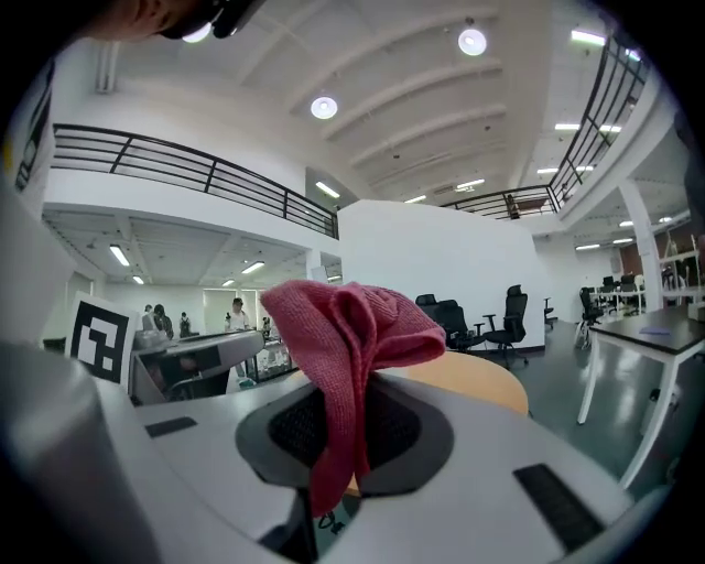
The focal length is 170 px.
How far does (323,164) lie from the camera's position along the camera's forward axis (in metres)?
4.223

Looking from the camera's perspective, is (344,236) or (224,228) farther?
(344,236)

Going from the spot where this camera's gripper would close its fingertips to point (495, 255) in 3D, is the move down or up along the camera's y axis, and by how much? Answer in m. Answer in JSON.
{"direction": "up", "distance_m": 0.689}

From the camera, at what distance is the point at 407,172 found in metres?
5.663

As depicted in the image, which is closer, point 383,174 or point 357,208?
point 357,208

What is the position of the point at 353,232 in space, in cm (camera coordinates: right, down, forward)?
(10.8, -142.7, 399.5)

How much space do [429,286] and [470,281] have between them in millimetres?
774

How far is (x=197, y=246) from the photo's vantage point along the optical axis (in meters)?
2.783

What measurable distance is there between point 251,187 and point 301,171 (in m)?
1.652

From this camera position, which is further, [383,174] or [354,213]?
[383,174]

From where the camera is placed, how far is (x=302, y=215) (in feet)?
12.232

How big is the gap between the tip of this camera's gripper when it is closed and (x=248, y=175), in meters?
3.808

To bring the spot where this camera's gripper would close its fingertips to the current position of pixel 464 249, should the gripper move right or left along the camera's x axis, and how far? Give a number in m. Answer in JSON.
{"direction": "right", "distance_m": 2.137}

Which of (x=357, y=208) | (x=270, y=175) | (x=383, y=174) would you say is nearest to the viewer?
(x=270, y=175)

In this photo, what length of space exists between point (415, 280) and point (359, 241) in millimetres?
1614

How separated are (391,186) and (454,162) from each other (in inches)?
110.82

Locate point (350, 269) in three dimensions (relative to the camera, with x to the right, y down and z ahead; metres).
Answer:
(0.052, -0.515, 4.003)

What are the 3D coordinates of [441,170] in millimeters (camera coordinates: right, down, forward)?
(3779, -4929, 5434)

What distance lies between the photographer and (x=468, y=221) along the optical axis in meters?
2.624

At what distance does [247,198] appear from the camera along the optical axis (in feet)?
8.380

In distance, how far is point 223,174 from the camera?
6.992 ft

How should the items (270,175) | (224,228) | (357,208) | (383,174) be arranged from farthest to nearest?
1. (383,174)
2. (357,208)
3. (270,175)
4. (224,228)

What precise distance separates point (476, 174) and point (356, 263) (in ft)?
23.107

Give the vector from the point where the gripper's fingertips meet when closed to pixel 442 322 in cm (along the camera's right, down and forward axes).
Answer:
(152.9, 46.0, 237.8)

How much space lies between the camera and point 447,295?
9.199 ft

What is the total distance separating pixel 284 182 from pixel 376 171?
166.66 inches

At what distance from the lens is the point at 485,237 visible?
2.470m
